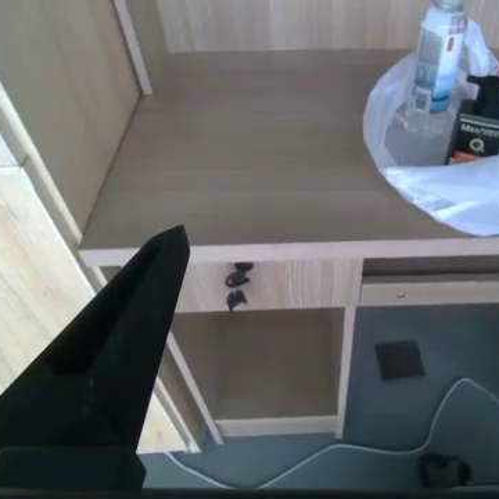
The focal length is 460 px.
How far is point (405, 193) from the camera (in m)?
0.484
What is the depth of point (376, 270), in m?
0.588
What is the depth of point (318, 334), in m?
1.031
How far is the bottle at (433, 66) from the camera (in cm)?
55.6
